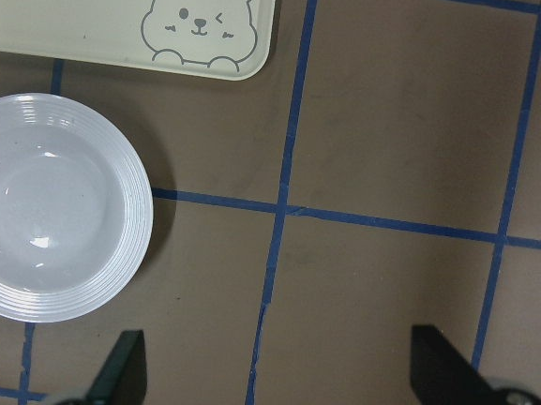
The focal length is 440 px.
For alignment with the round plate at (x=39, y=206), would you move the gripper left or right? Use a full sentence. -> Aligning the TCP with the round plate at (x=39, y=206) requires a shift to the left.
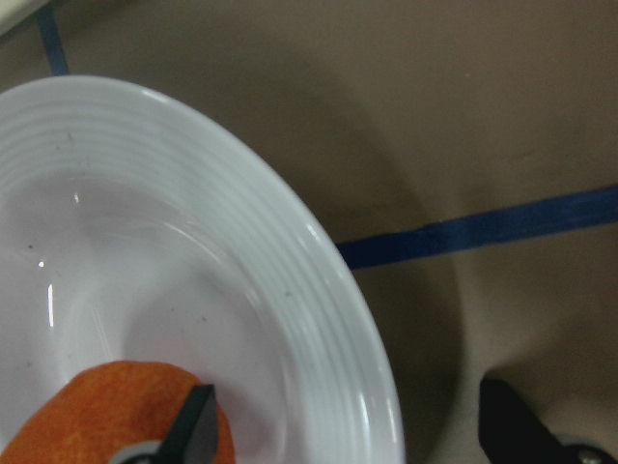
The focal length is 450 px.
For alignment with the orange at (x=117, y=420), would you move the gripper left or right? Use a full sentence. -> Aligning the TCP with the orange at (x=117, y=420) requires a shift to the left.
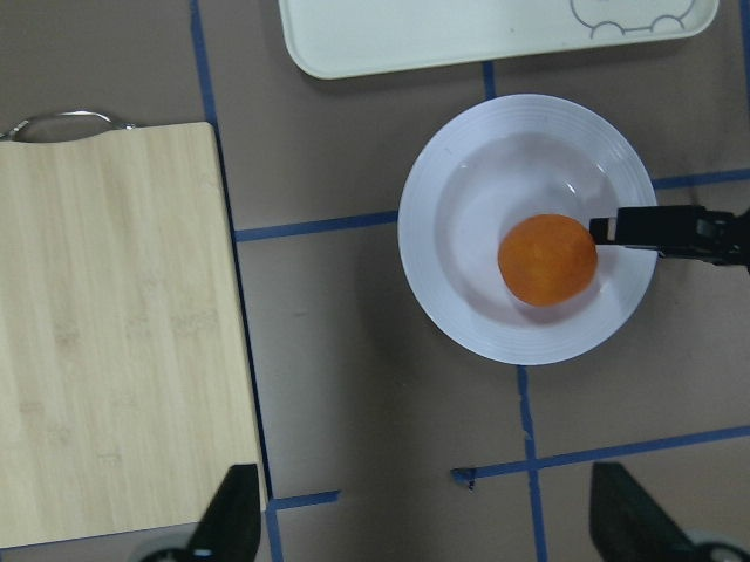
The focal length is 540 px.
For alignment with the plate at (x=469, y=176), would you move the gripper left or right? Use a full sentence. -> Aligning the TCP with the plate at (x=469, y=176) requires a shift to the right.
